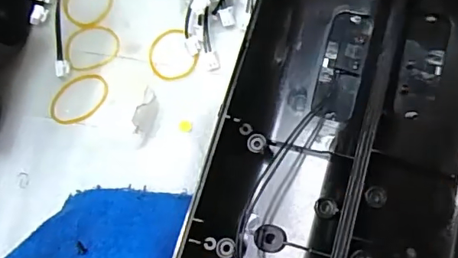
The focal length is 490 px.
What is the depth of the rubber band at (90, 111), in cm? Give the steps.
Edge pixels: (55, 122), (102, 76)
Physical size ≈ 3.6 cm
Size in pixels = √((102 − 55)² + (122 − 76)²) = 66 px
Depth = focal length × physical size / size in pixels = 490 × 3.6 / 66 = 26.7 cm
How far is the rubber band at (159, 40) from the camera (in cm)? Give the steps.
Edge pixels: (173, 28), (173, 81)
Physical size ≈ 3.0 cm
Size in pixels = 81 − 28 = 53 px
Depth = focal length × physical size / size in pixels = 490 × 3.0 / 53 = 27.7 cm
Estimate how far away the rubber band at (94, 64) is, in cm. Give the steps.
Edge pixels: (63, 49), (120, 49)
Physical size ≈ 3.2 cm
Size in pixels = 120 − 63 = 57 px
Depth = focal length × physical size / size in pixels = 490 × 3.2 / 57 = 27.5 cm
